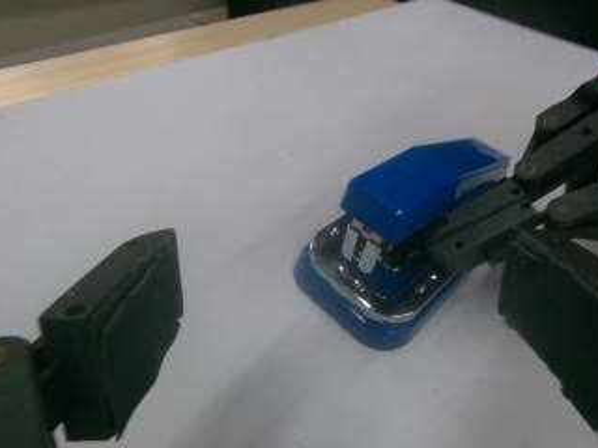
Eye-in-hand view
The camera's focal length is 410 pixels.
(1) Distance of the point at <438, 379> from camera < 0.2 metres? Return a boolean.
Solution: true
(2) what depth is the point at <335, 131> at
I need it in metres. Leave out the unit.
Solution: 0.269
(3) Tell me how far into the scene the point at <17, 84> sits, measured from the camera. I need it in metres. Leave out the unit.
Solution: 0.305
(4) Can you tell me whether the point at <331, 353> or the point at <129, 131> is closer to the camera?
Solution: point at <331, 353>
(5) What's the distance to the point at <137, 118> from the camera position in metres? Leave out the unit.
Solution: 0.253
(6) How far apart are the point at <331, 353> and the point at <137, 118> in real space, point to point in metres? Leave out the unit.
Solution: 0.189
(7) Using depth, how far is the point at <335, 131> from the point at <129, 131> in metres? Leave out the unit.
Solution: 0.128
